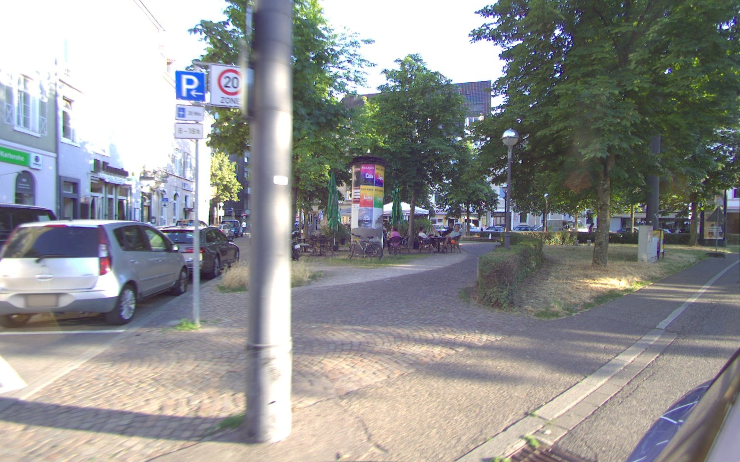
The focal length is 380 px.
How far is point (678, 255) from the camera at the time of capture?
53.2ft

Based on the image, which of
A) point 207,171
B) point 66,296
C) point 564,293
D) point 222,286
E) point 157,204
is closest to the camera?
point 66,296

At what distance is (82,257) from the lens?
531cm

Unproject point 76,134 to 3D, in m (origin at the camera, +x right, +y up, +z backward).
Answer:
(-15.52, 4.77, -20.56)

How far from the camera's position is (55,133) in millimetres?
18888

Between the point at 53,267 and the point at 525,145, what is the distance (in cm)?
1431

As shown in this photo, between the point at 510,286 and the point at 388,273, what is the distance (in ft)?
13.8

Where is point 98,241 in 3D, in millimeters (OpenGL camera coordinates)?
(-3846, -213, -5521)

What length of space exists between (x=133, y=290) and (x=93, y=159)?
20424 mm

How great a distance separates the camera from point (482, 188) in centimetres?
3285

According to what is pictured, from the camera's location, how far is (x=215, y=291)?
26.0 feet

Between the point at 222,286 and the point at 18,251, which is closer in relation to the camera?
the point at 18,251

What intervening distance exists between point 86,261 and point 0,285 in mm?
1093

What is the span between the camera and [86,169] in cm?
2145

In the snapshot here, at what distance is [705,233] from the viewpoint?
27179 mm

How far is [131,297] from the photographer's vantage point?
5836 mm

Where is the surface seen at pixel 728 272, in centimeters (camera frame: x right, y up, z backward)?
(1168, -141, -1229)

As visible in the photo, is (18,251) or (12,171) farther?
(12,171)

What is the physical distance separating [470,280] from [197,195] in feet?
126

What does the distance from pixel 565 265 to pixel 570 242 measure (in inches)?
456

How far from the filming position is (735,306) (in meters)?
7.11

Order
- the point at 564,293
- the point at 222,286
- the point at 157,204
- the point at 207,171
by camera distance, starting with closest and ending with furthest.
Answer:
1. the point at 564,293
2. the point at 222,286
3. the point at 157,204
4. the point at 207,171

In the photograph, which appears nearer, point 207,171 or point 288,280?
point 288,280
